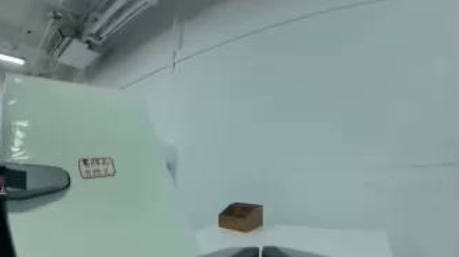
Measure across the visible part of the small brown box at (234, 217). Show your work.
Physical size ≈ 24.1 cm
Opposite edges: (219, 217), (262, 217)
Size in pixels = 262 − 219 = 43 px
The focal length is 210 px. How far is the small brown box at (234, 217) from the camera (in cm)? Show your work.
Depth = focal length × physical size / size in pixels = 210 × 24.1 / 43 = 117.7 cm
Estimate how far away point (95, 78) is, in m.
3.263
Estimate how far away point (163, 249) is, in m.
0.281
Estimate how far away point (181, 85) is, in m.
1.975
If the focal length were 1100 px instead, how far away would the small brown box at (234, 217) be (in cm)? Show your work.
Depth = focal length × physical size / size in pixels = 1100 × 24.1 / 43 = 616.5 cm
